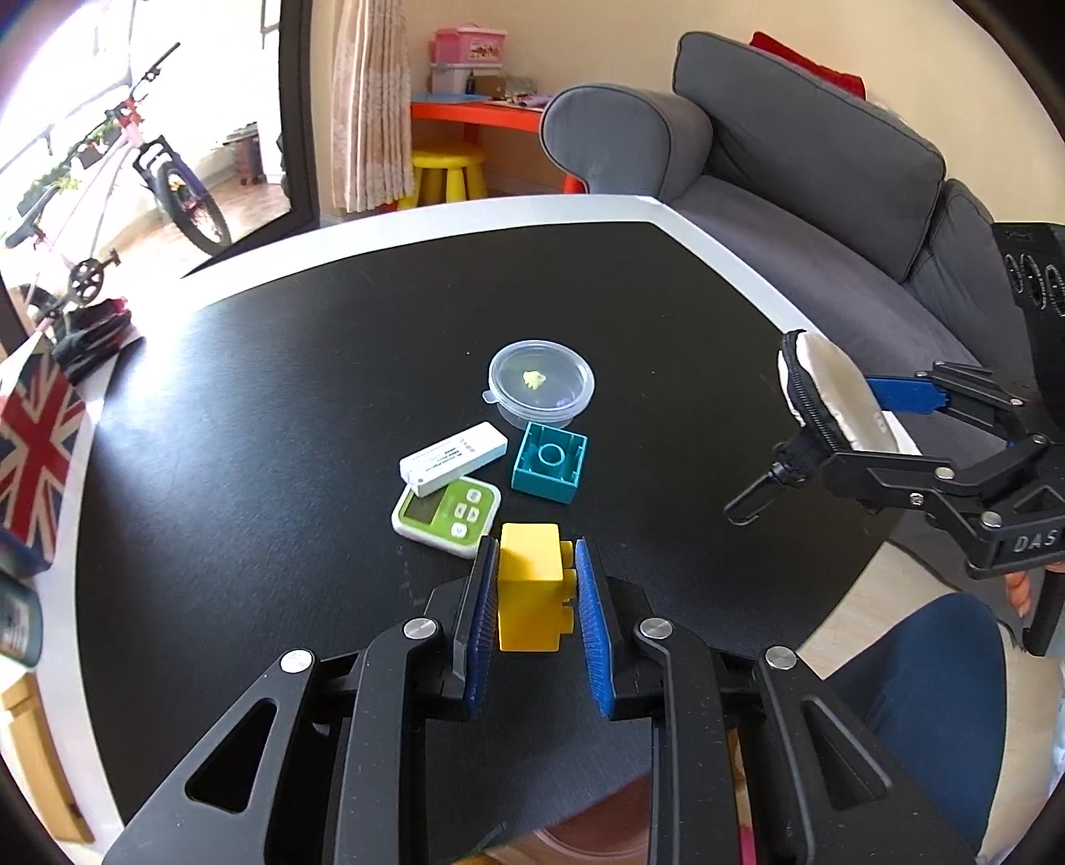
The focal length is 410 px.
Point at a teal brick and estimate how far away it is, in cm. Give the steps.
Pixel: (550, 461)
Edges: (540, 497), (558, 428)
Size in the image = √((558 - 540)² + (497 - 428)²) = 71 px
Real size ≈ 3.6 cm
Distance = focal length · real size / size in the image = 410 · 3.6 / 71 = 20.8 cm
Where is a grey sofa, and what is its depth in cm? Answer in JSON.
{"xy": [831, 200], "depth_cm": 68.4}
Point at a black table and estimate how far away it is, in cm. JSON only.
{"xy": [267, 400], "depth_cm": 22.5}
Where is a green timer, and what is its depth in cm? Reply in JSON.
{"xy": [446, 516], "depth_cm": 19.2}
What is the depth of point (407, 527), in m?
0.185
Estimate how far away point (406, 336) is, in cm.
27.1
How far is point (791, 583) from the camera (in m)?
0.198
